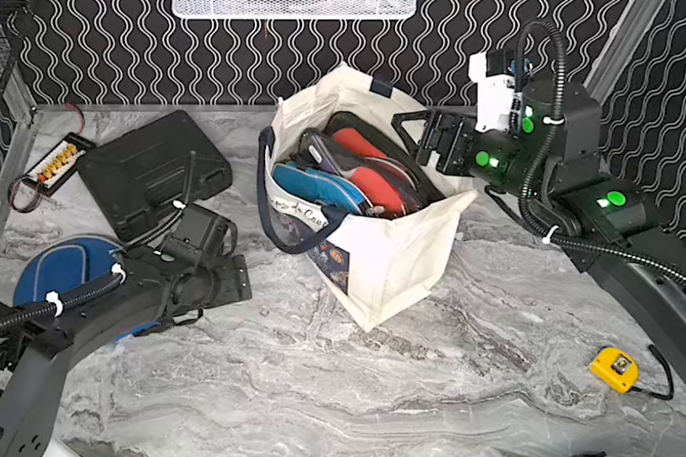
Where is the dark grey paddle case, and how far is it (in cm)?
(351, 140), 99.4 cm
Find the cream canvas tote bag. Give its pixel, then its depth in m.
(344, 182), 0.878 m
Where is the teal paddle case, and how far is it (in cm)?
(303, 182), 95.5 cm
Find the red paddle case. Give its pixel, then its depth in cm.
(388, 182), 87.8 cm
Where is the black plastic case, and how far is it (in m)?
(124, 175), 1.047 m
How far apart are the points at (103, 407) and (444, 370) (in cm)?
51.0
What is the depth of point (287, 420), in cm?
84.3
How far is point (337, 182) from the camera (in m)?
0.881
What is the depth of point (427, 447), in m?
0.822
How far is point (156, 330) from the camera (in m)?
0.919
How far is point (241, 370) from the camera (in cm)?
88.8
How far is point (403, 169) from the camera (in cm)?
91.0
